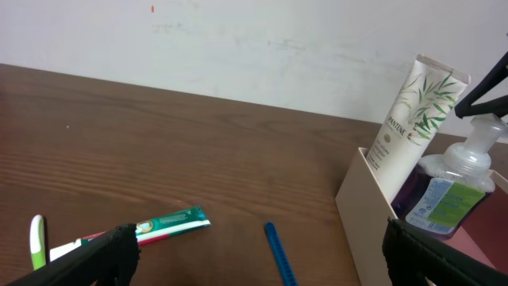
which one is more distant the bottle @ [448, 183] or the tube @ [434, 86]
The bottle
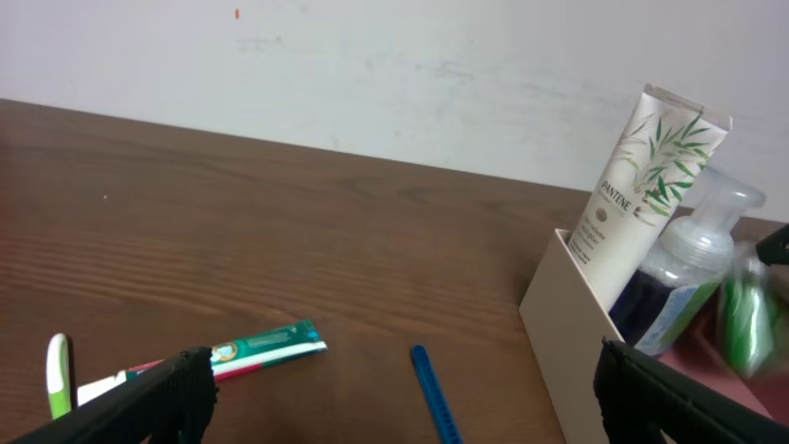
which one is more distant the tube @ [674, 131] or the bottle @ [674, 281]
The bottle
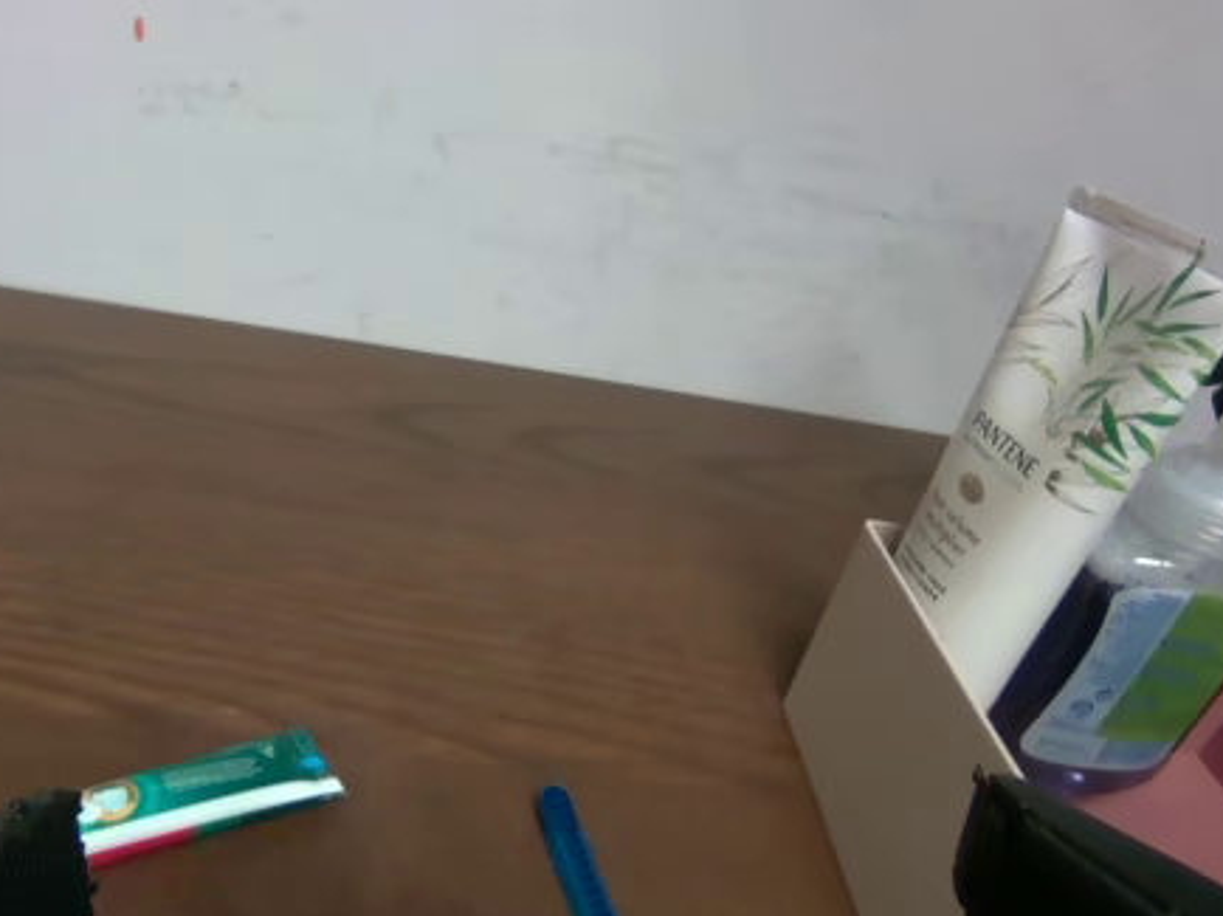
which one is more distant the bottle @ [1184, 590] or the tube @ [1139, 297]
The bottle
